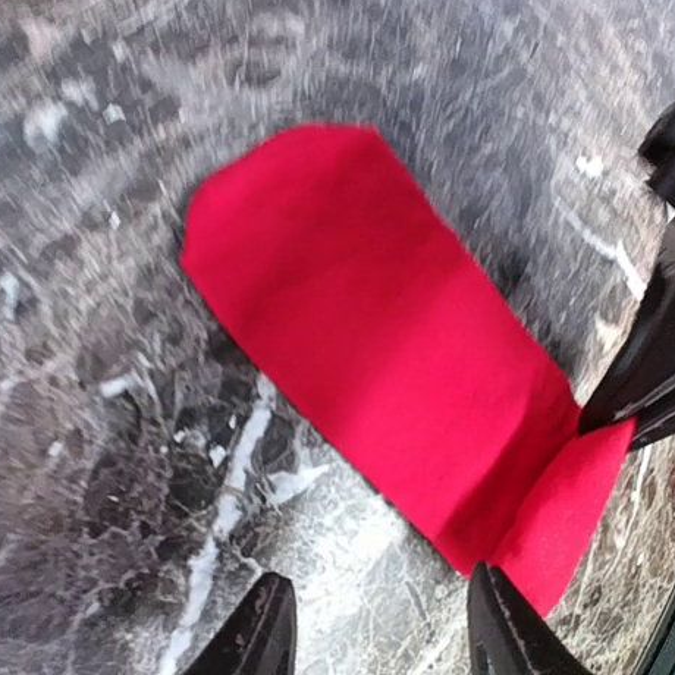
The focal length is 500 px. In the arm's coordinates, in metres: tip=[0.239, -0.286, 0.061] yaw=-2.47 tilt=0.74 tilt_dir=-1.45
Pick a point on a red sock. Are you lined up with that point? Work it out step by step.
Red sock: at (322, 257)
Spot straight below the gripper: (305, 537)
Offset right in the picture: about 0.005 m
Offset up in the picture: about 0.083 m
Picture right, in the arm's axes = (cos(yaw), sin(yaw)) = (cos(-2.47), sin(-2.47)) = (-0.783, -0.622)
Picture up, in the arm's axes = (-sin(yaw), cos(yaw)) = (0.622, -0.783)
Move = offset right * picture right + offset up * picture up = 0.005 * (-0.783, -0.622) + 0.083 * (0.622, -0.783) = (0.048, -0.068) m
New position = tip + move = (0.239, -0.286) + (0.048, -0.068) = (0.287, -0.354) m
Distance to move = sqrt(0.048^2 + (-0.068)^2) = 0.083 m
Lined up (within 0.02 m)? 0.083 >= 0.02, so no
